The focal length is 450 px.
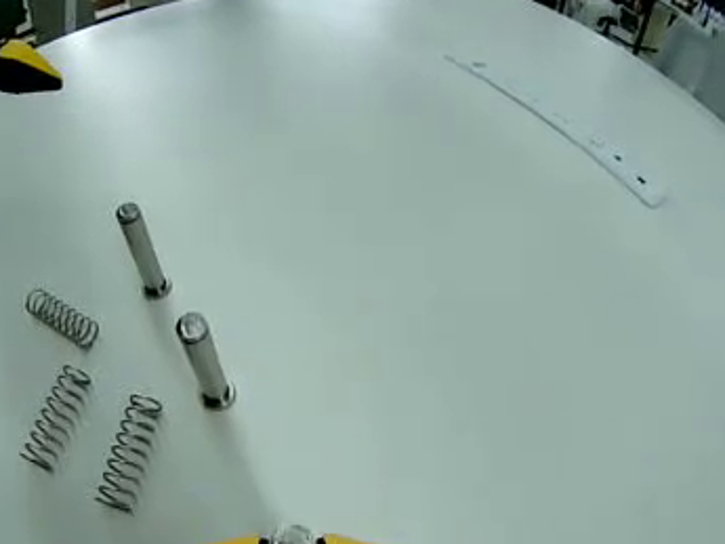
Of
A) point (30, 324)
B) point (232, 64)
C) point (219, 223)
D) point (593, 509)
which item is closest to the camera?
point (593, 509)

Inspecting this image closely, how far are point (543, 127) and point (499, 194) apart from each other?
14.9cm

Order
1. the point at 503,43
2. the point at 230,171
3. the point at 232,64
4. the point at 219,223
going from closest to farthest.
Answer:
the point at 219,223 → the point at 230,171 → the point at 232,64 → the point at 503,43

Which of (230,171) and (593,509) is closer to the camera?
(593,509)

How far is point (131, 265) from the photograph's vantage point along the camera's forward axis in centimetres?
23.4

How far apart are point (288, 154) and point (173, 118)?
121 millimetres

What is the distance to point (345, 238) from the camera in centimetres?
26.4

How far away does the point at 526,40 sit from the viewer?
612 mm

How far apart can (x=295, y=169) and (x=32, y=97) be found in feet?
1.215

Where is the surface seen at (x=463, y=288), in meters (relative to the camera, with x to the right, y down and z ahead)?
(0.058, 0.009, 0.249)

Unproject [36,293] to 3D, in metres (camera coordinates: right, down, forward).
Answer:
(-0.192, 0.007, 0.212)

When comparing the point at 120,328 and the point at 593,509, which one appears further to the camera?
the point at 120,328

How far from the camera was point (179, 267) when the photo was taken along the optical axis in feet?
0.776

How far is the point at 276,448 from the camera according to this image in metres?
0.177

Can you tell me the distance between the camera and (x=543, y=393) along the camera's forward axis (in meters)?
0.210

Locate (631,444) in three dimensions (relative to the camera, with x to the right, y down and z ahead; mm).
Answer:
(150, 85, 196)

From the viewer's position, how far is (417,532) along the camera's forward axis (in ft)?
0.525

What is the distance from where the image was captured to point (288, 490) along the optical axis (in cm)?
16.6

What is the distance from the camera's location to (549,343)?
0.760 ft

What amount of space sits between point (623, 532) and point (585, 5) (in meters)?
4.336

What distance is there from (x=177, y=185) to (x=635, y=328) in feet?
1.049

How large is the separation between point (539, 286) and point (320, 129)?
20.3 cm

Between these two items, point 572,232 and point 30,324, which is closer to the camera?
point 30,324
